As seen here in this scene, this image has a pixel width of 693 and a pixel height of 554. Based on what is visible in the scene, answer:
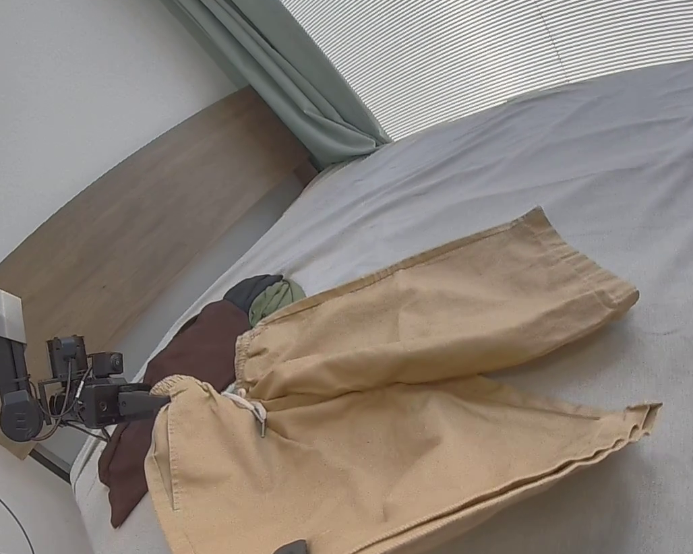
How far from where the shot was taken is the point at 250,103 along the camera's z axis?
1.337m

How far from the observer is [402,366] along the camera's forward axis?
30.3 cm

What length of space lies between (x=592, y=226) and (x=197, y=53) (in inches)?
57.90

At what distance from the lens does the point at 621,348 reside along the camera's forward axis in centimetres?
23.0

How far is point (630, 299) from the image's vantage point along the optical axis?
22.4cm

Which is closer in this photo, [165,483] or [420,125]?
[165,483]

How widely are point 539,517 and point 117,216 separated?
1152 millimetres

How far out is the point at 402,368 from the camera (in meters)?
0.303

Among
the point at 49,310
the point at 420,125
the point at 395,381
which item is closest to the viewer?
the point at 395,381

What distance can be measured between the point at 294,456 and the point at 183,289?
87.9 cm

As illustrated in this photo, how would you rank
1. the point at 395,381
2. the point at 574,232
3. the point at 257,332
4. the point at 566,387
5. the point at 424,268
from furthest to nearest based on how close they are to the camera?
the point at 257,332 > the point at 424,268 > the point at 574,232 > the point at 395,381 > the point at 566,387

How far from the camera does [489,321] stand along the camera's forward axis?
291mm

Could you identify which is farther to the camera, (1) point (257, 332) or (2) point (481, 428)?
(1) point (257, 332)

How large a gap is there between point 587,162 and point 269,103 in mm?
1117

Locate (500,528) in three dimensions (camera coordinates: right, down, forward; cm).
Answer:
(10.2, 15.0, 17.3)

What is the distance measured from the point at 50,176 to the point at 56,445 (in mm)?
785

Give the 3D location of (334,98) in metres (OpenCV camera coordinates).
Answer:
(-0.033, -0.660, 1.263)

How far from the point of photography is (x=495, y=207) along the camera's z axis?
510 millimetres

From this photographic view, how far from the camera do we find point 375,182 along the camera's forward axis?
3.145 ft

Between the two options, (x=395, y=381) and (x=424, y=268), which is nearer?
(x=395, y=381)

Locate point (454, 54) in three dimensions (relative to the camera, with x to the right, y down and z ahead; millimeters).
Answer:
(356, -740, 1083)

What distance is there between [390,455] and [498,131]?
2.644ft

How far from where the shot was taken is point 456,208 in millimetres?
571
